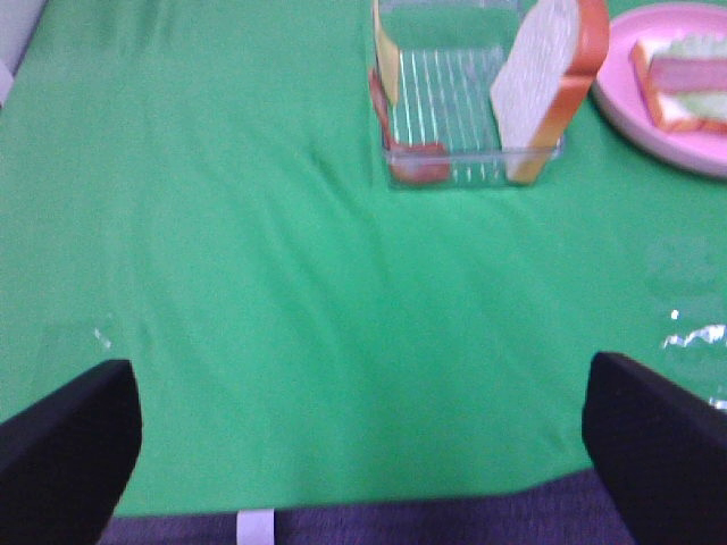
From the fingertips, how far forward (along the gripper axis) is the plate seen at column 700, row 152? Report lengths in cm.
roughly 31.7cm
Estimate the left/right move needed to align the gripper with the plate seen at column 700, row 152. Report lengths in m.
0.259m to the right
